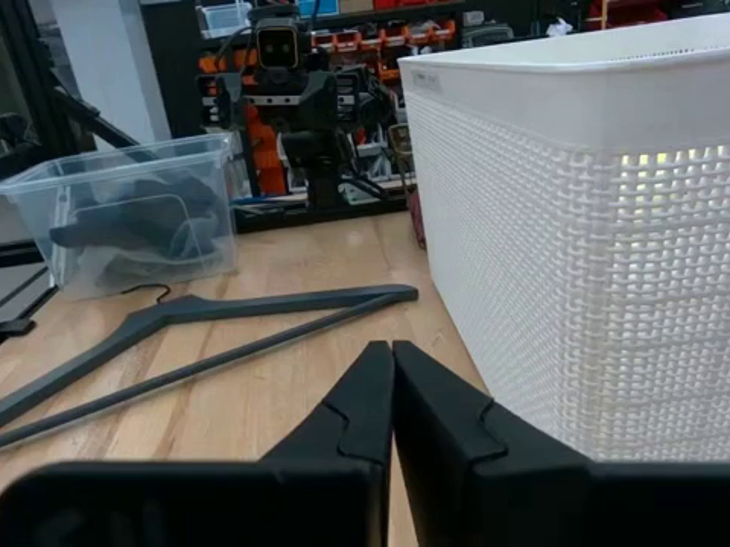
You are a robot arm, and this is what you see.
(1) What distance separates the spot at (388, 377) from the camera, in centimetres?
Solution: 8.4 centimetres
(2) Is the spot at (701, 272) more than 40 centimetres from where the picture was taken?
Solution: No
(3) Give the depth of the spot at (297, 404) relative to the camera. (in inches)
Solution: 14.1 inches
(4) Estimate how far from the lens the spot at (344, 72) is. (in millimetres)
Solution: 571 millimetres
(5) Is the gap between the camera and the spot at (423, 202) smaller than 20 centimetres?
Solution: No
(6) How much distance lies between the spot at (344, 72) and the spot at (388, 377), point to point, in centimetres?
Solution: 55.0 centimetres
